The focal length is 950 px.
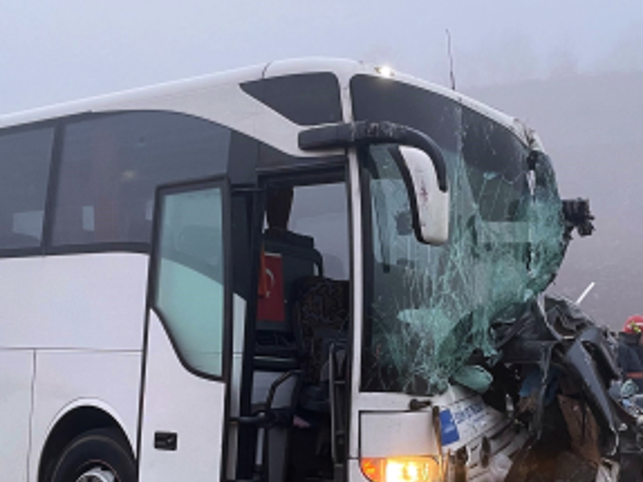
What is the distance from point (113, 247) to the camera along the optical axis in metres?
6.68

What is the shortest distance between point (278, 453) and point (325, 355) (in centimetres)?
69

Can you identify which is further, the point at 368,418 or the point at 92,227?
the point at 92,227

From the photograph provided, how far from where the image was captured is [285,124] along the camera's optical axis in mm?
5830

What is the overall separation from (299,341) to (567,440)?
1823 mm

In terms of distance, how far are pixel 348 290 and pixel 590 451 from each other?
185 centimetres

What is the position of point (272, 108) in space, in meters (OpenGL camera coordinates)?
(-0.29, 0.80, -5.92)

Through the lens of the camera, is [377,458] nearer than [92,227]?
Yes

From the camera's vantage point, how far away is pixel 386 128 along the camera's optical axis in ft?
17.3

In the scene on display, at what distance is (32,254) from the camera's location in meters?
7.19

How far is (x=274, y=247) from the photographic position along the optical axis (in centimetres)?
610

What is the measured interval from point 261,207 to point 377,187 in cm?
77

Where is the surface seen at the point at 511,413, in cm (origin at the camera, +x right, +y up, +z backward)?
(120, -108, -586)

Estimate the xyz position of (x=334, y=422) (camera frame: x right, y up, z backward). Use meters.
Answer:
(0.08, -1.02, -5.29)

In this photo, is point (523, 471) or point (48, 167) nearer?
point (523, 471)

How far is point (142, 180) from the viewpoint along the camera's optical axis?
6.62m

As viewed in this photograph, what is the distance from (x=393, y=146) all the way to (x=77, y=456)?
127 inches

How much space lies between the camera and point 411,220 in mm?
5311

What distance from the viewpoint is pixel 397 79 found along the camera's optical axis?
230 inches

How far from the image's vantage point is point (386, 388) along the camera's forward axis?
5.31 metres

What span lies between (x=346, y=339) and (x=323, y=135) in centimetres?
117
